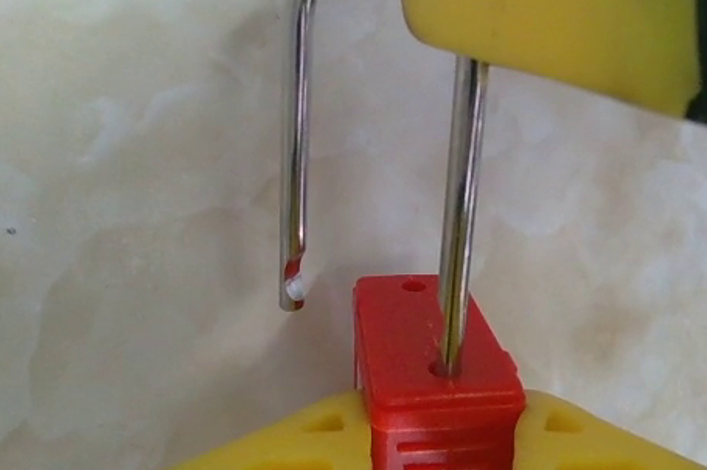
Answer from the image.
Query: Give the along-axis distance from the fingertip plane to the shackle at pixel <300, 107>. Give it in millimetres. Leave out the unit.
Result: 35
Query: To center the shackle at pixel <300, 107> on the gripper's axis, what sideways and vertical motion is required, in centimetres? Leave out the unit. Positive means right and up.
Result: -2.5, 4.0
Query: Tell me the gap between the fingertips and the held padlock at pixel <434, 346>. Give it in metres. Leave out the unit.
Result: 0.014
